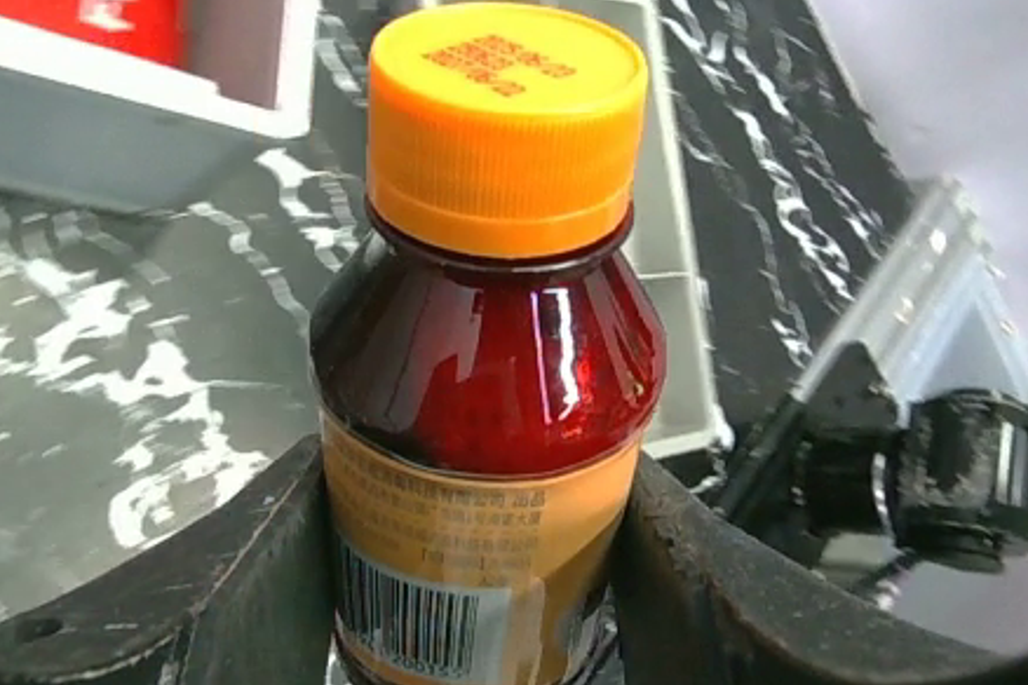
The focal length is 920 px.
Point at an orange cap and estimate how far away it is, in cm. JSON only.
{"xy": [505, 120], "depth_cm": 8.3}
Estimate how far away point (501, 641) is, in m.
0.118
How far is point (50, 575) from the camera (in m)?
0.315
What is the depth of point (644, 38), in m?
0.475
